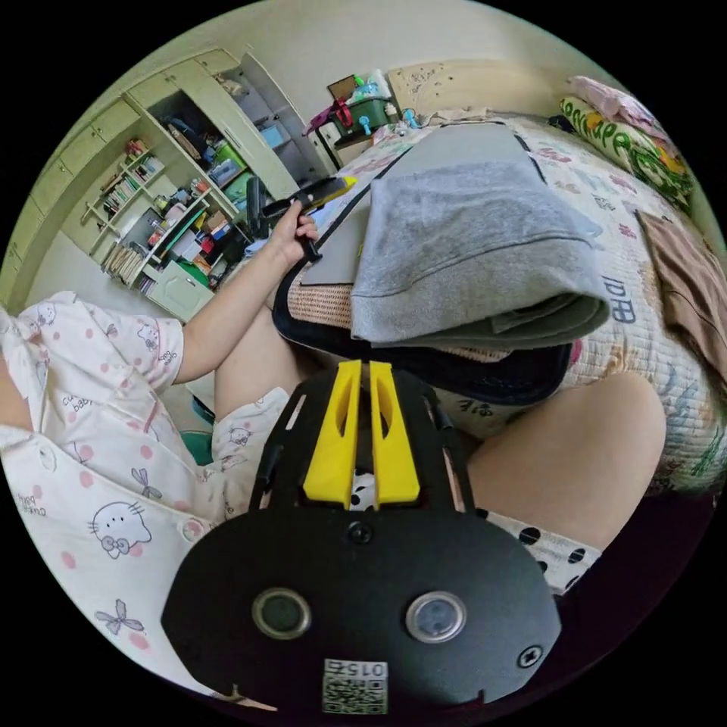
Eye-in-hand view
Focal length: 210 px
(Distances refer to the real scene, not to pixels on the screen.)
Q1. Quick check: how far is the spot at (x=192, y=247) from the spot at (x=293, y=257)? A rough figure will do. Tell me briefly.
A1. approx 259 centimetres

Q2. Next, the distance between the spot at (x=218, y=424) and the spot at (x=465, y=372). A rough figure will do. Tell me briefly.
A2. Around 39 centimetres, point to point.

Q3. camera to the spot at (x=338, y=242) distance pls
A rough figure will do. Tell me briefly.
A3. It's about 40 centimetres away.

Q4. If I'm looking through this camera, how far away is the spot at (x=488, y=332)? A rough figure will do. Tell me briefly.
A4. Around 19 centimetres.

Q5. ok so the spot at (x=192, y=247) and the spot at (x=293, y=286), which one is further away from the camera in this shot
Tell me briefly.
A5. The more distant is the spot at (x=192, y=247).

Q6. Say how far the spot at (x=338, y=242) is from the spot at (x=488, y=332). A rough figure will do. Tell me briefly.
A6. approx 36 centimetres

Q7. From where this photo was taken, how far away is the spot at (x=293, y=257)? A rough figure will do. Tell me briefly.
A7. Around 36 centimetres.

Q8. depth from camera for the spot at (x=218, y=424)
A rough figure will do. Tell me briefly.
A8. Roughly 31 centimetres.

